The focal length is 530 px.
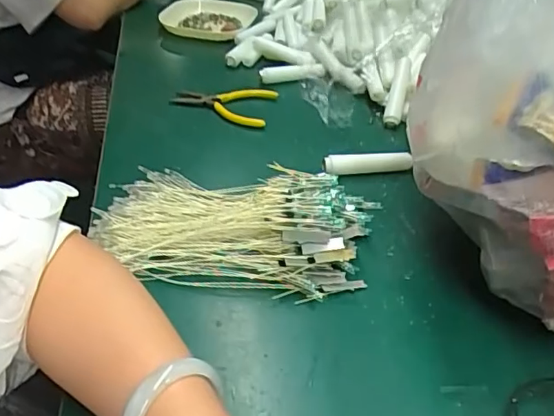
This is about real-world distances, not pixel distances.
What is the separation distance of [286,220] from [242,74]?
33.2cm

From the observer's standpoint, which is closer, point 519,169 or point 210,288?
point 519,169

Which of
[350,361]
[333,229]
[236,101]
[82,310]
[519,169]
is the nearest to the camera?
[82,310]

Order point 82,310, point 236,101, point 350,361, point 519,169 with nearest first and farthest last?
point 82,310 < point 519,169 < point 350,361 < point 236,101

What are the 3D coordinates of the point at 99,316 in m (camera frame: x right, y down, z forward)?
(-0.096, 0.059, 0.288)

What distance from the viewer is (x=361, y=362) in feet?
1.165

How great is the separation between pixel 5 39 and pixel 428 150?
754 millimetres

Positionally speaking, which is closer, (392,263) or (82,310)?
(82,310)

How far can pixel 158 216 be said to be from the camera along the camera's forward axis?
16.94 inches

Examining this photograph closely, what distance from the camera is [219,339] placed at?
0.362m

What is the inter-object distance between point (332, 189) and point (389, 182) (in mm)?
121

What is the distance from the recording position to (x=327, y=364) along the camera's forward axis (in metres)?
0.352

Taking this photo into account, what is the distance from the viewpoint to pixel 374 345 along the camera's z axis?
1.194ft

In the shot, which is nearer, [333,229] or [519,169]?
[519,169]

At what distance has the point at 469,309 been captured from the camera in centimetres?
38.5

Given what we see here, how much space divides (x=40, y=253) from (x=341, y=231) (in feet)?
0.679

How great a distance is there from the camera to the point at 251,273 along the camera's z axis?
39.7 centimetres

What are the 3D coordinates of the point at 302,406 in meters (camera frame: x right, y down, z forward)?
(0.016, 0.124, 0.333)

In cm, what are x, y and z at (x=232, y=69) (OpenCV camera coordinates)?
(-5.6, -17.5, 67.3)

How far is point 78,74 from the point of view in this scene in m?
0.871

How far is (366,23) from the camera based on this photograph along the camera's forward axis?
0.677 meters

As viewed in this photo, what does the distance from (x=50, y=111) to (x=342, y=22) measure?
1.664ft
